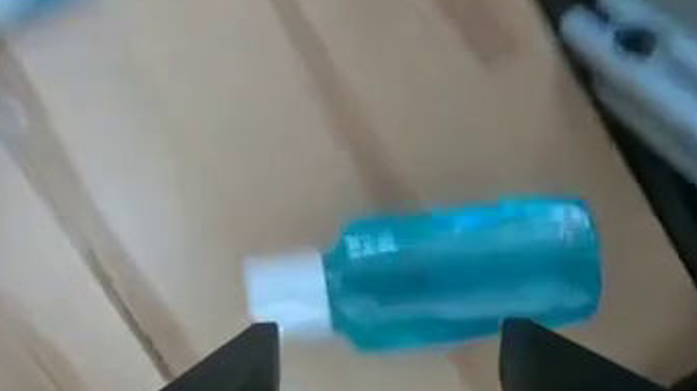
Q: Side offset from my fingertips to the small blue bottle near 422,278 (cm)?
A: right by 1.1cm
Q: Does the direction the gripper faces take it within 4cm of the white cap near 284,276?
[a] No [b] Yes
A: b
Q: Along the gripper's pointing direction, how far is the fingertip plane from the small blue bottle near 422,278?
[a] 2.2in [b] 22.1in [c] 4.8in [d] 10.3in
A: a
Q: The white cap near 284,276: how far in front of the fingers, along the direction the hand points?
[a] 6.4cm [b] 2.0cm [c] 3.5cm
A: a
